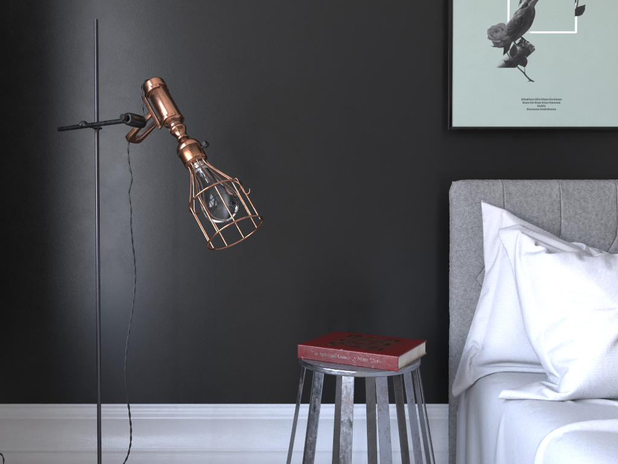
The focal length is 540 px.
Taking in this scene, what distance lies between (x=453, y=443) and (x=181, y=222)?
148cm

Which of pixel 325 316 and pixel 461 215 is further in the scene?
pixel 325 316

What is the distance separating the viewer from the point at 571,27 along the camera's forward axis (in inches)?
89.6

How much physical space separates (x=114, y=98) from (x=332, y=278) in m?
1.23

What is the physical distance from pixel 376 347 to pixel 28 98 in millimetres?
1838

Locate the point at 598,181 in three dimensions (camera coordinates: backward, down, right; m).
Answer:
(-2.20, -0.25, 1.19)

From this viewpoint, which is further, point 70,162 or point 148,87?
point 70,162

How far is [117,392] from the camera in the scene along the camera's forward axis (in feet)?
7.74

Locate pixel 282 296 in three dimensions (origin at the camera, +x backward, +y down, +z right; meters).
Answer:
(-2.35, 0.24, -0.12)

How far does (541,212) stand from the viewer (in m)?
2.17

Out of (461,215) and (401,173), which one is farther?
(401,173)

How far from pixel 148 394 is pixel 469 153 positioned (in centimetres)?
176

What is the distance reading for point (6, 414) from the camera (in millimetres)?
2340

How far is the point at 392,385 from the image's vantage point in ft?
7.73

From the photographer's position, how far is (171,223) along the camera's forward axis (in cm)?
234

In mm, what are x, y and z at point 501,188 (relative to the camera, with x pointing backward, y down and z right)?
(-2183, -222, 784)

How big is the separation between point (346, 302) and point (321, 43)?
3.73ft

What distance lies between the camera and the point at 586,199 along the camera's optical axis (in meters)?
2.18

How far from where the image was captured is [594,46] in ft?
7.47

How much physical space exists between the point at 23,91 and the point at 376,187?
1.59 m

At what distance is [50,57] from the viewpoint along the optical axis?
2328 mm

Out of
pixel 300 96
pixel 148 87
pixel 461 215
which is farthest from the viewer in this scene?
pixel 300 96

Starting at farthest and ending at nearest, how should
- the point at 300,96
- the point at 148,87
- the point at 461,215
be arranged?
the point at 300,96 > the point at 461,215 > the point at 148,87
